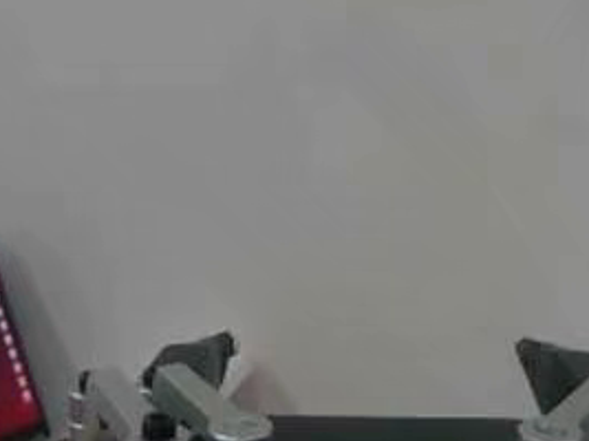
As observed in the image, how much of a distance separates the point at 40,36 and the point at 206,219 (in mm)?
281

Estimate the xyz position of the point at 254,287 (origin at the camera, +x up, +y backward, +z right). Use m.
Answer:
(-0.070, -0.784, -0.040)

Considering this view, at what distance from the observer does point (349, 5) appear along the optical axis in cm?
71.0

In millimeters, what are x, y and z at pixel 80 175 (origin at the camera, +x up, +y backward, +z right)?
(52, -831, -237)

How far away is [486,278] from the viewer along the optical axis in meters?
0.706

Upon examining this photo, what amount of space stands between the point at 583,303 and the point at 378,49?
1.033 feet

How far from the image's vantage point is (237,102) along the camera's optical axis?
76.0 centimetres

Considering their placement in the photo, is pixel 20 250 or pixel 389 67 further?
pixel 20 250

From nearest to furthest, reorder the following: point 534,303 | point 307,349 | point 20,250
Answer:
point 534,303
point 307,349
point 20,250

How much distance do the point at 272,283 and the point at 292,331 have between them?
5.5cm

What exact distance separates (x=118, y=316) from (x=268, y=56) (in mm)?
338

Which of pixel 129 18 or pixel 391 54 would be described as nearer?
pixel 391 54

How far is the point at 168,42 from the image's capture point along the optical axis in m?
0.776

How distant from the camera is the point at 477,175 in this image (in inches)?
27.35

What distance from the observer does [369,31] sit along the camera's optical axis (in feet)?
2.320

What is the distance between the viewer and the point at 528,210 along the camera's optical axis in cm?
68.5

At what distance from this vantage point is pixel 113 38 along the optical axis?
31.32 inches

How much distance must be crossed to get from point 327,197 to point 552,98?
24.1cm

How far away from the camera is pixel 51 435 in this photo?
87.2 cm

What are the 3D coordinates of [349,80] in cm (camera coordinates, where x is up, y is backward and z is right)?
(14.0, -72.0, 5.6)

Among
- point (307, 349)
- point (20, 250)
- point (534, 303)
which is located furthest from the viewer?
point (20, 250)

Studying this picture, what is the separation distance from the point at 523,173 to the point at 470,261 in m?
0.100

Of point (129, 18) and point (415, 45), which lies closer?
point (415, 45)
